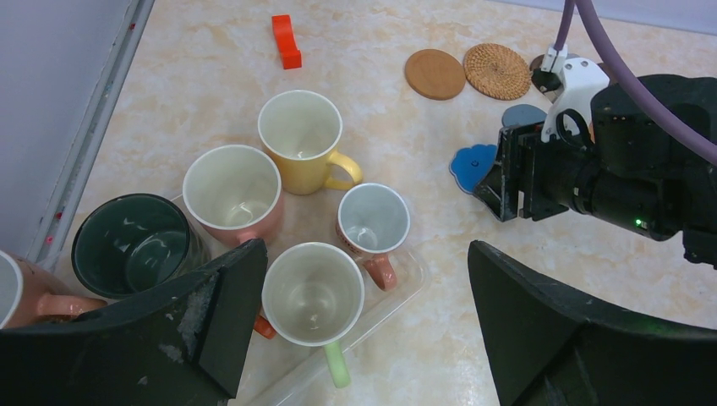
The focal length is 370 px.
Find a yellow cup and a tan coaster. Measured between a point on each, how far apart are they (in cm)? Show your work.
Yellow cup: pixel (299, 117), depth ≈ 39.1 cm
Tan coaster: pixel (496, 68), depth ≈ 55.2 cm
Offset in the image plane ≈ 29.3 cm
Depth offset = 55.2 − 39.1 = 16.1 cm
Total distance = √(offset in the image plane² + depth offset²) = √(29.3² + 16.1²) = 33.4 cm
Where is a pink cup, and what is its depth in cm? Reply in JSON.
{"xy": [35, 299], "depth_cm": 27.5}
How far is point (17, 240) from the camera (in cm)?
40.3
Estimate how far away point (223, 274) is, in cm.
10.6
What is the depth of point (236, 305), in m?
0.116
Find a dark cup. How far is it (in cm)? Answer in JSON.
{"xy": [138, 245], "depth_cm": 36.4}
